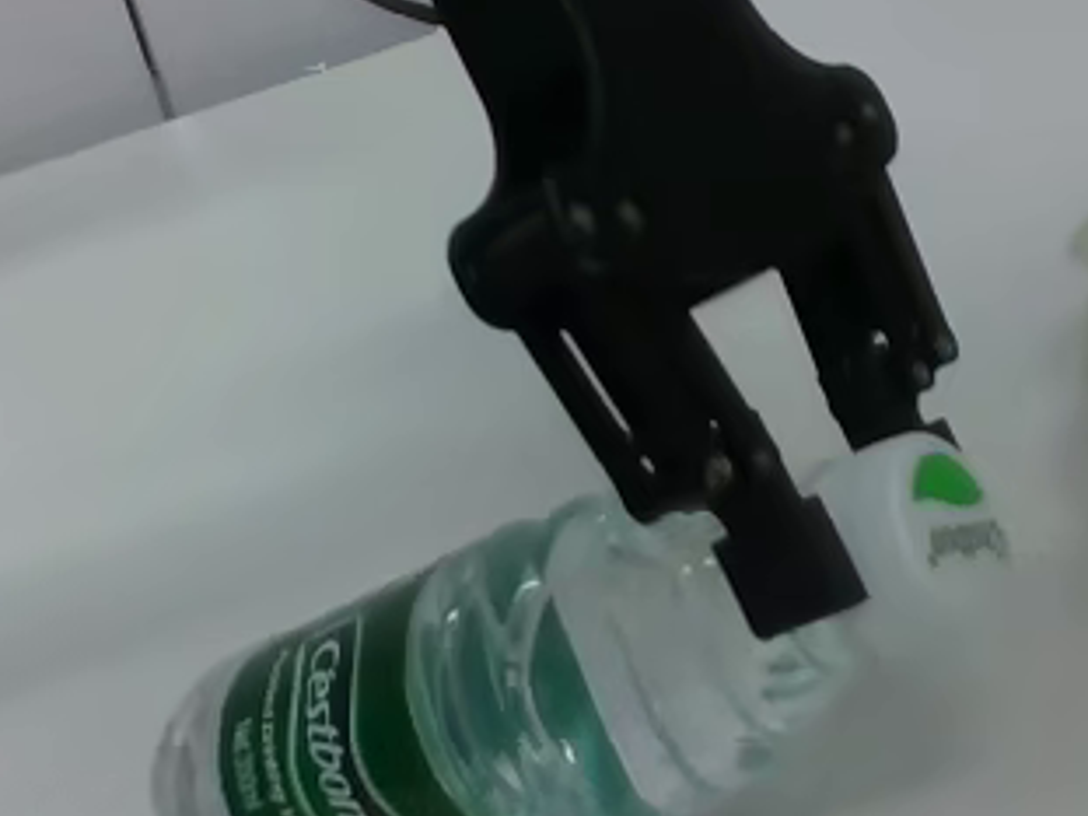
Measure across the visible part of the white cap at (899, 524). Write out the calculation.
Physical span ≈ 3.0 cm
Opposite edges: (865, 454), (946, 617)
Span in the image = √((946 - 865)² + (617 - 454)²) = 182 px
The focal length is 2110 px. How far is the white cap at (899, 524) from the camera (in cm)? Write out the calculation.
Distance from the camera = focal length · physical span / span in the image = 2110 · 3.0 / 182 = 34.8 cm
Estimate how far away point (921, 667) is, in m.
0.470
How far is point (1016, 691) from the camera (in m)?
0.457
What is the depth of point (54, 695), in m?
0.531
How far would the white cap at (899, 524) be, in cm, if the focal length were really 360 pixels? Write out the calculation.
Distance from the camera = focal length · physical span / span in the image = 360 · 3.0 / 182 = 5.9 cm
